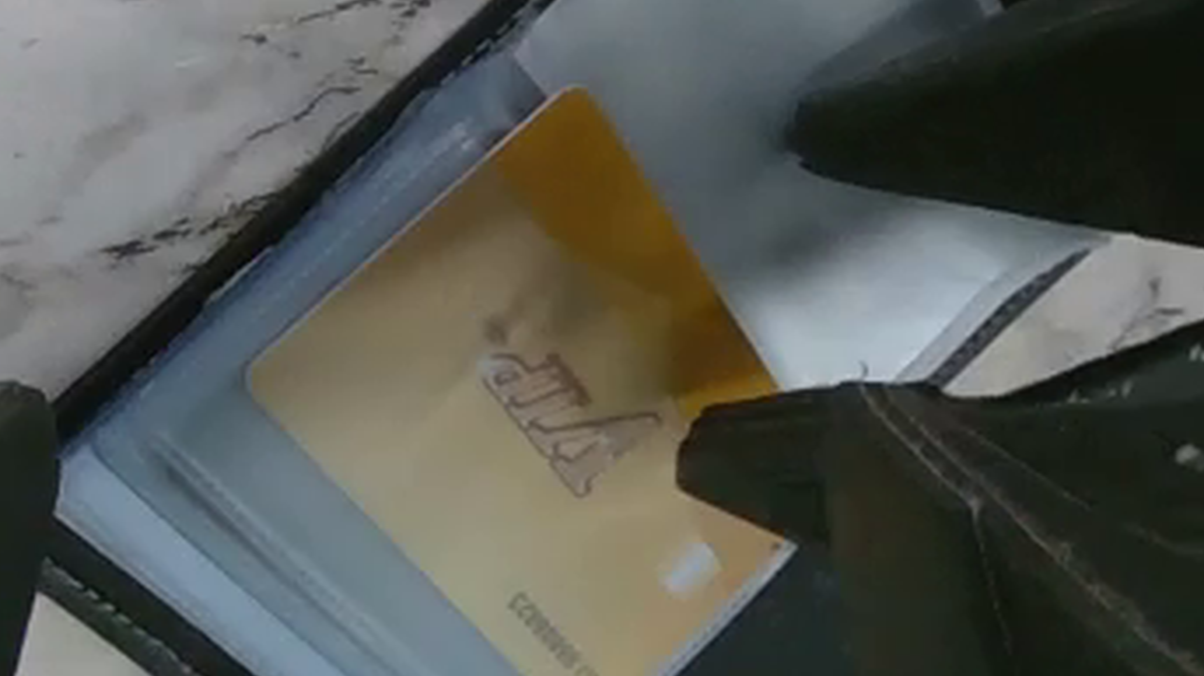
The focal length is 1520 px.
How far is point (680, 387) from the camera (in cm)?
20.6
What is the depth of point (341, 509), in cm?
19.1
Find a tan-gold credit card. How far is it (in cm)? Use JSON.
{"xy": [488, 383], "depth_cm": 19.3}
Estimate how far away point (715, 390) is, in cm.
21.0
